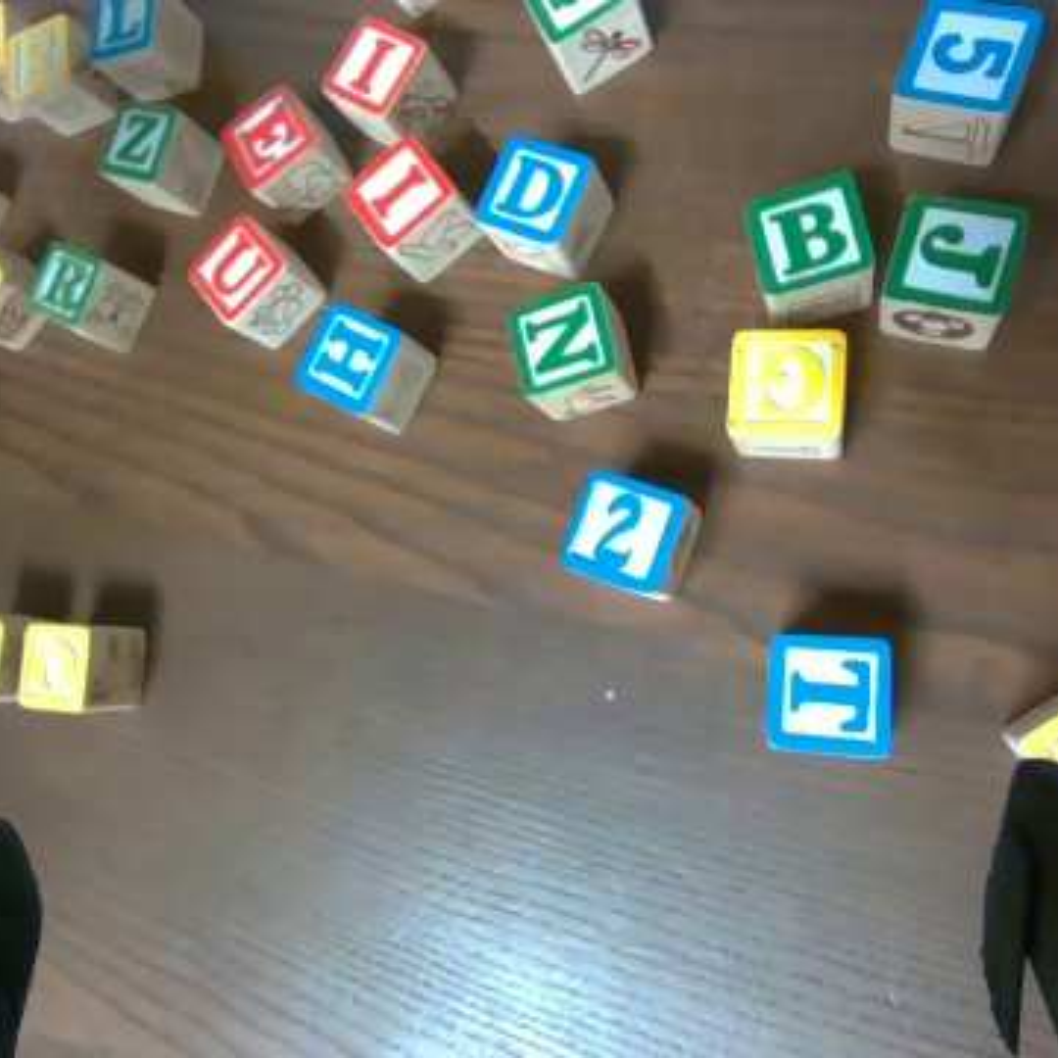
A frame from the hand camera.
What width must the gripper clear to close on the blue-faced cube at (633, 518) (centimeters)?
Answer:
3.4 cm
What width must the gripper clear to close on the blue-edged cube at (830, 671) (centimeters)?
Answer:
3.0 cm
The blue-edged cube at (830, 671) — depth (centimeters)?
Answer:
24.6 cm
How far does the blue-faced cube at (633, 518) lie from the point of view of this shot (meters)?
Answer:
0.270 m
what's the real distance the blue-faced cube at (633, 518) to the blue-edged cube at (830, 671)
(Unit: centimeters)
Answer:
6.6 cm
